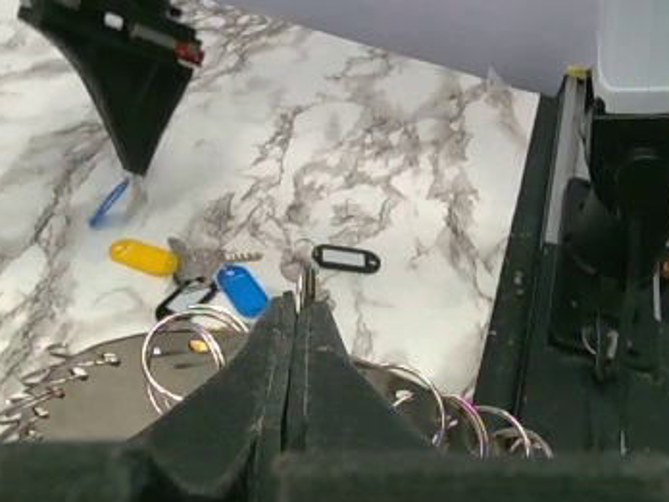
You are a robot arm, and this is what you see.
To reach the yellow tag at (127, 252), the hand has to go left.
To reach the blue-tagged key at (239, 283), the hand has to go left.
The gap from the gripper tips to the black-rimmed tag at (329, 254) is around 14.9 inches.
